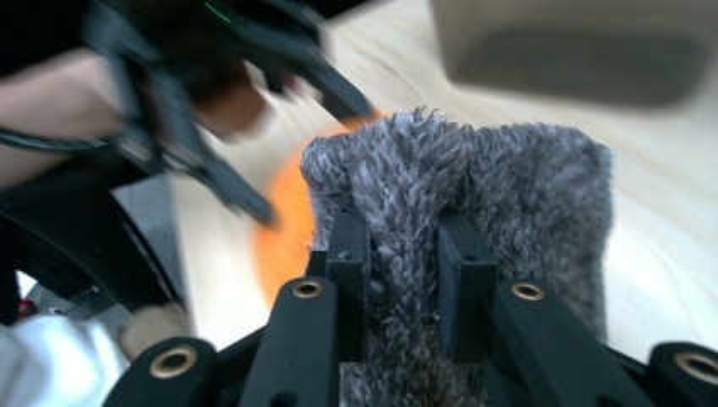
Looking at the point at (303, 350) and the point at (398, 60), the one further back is the point at (398, 60).
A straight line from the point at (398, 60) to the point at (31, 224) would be 43 cm long.
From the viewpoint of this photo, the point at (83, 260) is 45 cm away.
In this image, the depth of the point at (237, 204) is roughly 16 cm.
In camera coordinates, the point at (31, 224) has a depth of 38 cm.
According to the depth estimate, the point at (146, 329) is 35 cm from the camera.
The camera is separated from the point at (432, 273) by 8 cm.
